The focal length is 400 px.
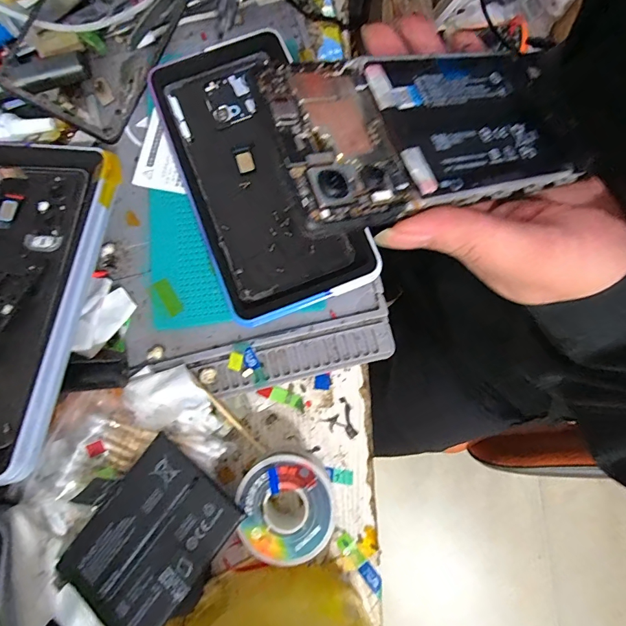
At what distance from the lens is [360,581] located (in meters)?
0.236

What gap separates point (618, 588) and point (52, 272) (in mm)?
1252

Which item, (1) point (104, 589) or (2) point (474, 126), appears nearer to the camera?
(2) point (474, 126)

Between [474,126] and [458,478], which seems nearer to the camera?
[474,126]

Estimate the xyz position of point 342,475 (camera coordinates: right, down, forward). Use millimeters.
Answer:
(17, 100, 246)

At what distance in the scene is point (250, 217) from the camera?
0.250 metres

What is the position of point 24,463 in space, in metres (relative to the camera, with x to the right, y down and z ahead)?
(-0.141, 0.073, 0.186)

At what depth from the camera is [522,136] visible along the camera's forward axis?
7.31 inches

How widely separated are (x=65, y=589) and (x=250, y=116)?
0.298m

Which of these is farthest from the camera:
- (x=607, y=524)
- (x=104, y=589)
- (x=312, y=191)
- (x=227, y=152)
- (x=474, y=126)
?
(x=607, y=524)

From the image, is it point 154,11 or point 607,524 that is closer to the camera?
point 154,11

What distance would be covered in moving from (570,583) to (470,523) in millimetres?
237

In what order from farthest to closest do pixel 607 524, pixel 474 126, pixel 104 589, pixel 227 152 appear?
pixel 607 524, pixel 227 152, pixel 104 589, pixel 474 126

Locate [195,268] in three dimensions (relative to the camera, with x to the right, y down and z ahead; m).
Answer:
(-0.077, -0.029, 0.253)

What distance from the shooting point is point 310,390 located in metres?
0.254

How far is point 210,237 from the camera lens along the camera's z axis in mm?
245

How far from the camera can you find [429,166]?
16.3cm

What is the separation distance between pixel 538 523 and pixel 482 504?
0.127 metres

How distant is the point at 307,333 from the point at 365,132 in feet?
0.420

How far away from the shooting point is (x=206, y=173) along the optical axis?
25.3cm

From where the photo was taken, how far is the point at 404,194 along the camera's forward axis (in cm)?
15.7

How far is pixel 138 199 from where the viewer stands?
0.263 metres

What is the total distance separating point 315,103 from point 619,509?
1159 mm
